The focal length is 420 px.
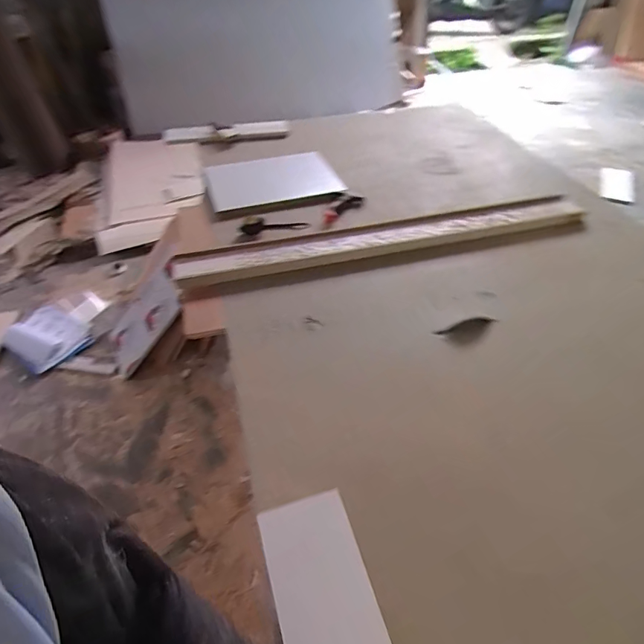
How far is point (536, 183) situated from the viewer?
1.448m

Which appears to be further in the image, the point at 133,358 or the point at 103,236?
the point at 103,236

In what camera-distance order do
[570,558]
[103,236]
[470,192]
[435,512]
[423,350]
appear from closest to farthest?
[570,558] → [435,512] → [423,350] → [470,192] → [103,236]

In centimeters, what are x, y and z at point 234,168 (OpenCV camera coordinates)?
(-30.5, -53.6, 147.3)

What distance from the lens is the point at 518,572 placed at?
0.585 meters

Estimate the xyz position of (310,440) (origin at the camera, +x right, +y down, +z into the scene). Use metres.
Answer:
(-0.022, 0.224, 0.795)

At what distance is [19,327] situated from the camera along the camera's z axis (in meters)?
2.025

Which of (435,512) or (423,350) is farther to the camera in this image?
(423,350)

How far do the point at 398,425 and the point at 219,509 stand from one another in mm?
948

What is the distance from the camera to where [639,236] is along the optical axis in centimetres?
115.9

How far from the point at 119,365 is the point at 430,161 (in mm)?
1527

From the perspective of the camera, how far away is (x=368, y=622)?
1.877 ft

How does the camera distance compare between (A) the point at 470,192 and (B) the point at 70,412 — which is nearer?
(A) the point at 470,192

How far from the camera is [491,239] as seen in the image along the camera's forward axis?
111.9 centimetres

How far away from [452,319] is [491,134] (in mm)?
1034

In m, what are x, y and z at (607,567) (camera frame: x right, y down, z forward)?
(0.371, 0.318, 0.548)

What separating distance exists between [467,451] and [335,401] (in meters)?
0.256

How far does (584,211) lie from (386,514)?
104.0 cm

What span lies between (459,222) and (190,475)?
1238 millimetres

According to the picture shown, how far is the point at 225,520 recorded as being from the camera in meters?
1.402

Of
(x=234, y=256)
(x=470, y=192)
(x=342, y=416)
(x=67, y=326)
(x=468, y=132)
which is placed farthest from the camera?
(x=67, y=326)

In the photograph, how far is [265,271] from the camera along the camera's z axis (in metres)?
1.075

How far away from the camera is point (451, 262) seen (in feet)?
3.531
